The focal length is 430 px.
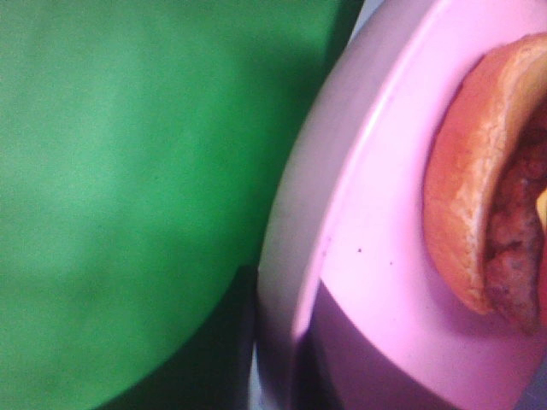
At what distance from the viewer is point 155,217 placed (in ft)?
0.609

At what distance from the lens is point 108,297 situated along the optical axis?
0.179m

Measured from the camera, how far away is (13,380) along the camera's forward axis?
0.527 ft

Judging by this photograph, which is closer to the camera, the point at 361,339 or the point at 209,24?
the point at 361,339

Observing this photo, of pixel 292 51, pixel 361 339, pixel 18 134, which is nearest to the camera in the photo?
pixel 361 339

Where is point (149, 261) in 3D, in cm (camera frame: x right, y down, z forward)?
(-5.5, 3.2, 18.8)

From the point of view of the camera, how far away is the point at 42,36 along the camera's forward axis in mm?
142

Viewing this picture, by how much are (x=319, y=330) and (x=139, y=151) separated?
11.8 centimetres

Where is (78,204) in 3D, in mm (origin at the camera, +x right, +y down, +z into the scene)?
(-74, 6, 162)

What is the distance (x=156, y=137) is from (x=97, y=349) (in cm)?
9.2

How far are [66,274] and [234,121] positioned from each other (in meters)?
0.097

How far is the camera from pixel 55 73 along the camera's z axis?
14.7cm

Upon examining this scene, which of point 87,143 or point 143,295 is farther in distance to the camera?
point 143,295

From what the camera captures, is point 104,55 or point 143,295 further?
point 143,295

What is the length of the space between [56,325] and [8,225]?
0.045 m

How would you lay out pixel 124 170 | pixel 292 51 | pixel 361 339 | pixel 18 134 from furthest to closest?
pixel 292 51
pixel 124 170
pixel 18 134
pixel 361 339

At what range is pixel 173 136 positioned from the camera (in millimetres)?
184

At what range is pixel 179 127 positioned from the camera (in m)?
0.184

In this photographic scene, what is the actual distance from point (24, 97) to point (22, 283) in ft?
0.215

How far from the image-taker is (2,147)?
14.1 cm

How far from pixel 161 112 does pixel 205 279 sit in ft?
0.279

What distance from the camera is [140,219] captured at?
7.11 inches

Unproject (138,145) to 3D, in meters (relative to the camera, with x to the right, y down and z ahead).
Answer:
(-0.055, -0.018, 0.173)
